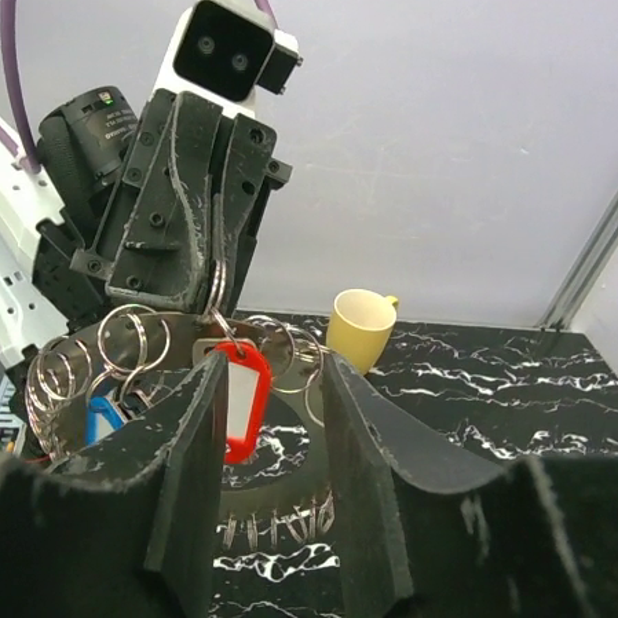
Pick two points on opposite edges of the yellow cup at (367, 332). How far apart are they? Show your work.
True size ≈ 7.7 cm
Edge pixels: (328, 323), (389, 338)
Apparent size = √((389 - 328)² + (338 - 323)²) = 63 px
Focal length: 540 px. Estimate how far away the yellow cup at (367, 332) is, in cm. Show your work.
Distance from the camera = focal length · true size / apparent size = 540 · 7.7 / 63 = 66.0 cm
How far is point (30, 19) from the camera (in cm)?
60.7
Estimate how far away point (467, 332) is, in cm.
85.7
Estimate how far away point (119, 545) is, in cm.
5.2
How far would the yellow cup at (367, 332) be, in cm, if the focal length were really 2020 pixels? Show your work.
Distance from the camera = focal length · true size / apparent size = 2020 · 7.7 / 63 = 246.9 cm
